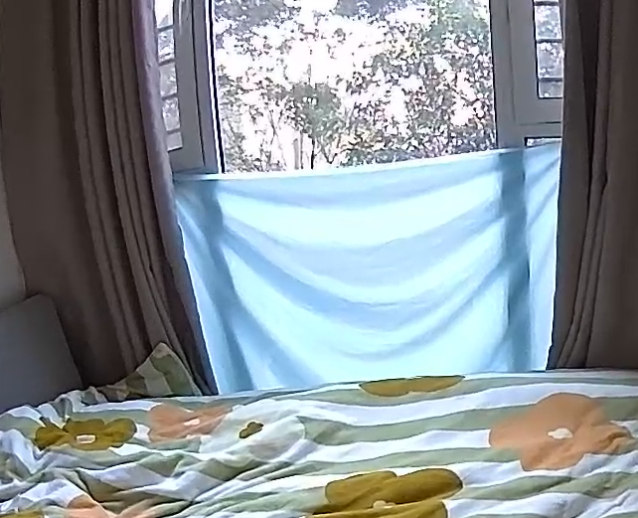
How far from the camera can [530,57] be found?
1.555m

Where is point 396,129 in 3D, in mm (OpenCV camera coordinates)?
(198, -366, 1702)

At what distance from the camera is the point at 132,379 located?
183.3cm

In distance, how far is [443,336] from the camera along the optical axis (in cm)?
170.4

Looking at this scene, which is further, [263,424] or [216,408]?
[216,408]

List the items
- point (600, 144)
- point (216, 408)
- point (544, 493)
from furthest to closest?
point (216, 408) > point (600, 144) > point (544, 493)

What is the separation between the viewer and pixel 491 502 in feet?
3.098

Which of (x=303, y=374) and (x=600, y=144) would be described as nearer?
(x=600, y=144)

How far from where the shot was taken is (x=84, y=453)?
130.7 centimetres

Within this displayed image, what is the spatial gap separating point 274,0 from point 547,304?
3.984 ft

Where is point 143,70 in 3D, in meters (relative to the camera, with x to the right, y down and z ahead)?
(-0.531, -0.562, 1.679)

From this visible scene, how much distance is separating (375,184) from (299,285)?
365 mm

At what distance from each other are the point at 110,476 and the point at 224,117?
106.4 cm

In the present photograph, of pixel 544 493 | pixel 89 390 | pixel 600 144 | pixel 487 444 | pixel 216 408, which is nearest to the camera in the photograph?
pixel 544 493

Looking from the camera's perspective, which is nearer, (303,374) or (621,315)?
(621,315)

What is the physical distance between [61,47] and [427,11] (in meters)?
1.065

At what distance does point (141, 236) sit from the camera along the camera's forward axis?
1788 mm

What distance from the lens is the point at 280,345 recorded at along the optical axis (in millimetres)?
1858

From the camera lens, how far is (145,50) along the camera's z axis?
1.669 m

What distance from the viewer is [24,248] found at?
1.799 m

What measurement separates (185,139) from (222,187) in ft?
0.656

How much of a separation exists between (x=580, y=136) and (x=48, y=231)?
1.533m

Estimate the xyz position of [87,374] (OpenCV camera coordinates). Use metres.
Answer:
(-0.770, 0.318, 1.888)
